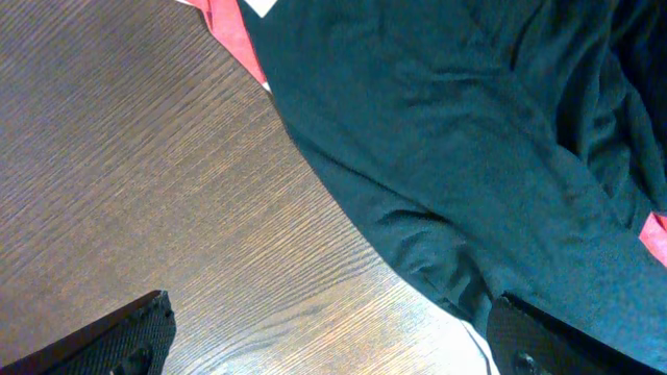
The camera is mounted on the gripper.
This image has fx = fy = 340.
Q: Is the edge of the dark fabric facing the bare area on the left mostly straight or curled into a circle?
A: Mostly straight, slightly wavy
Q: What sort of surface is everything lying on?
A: It's a brown surface with a wood-grain look, like a table or floor.
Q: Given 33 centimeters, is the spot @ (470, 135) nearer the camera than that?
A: Yes.
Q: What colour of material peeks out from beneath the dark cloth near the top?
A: Pink, with some white
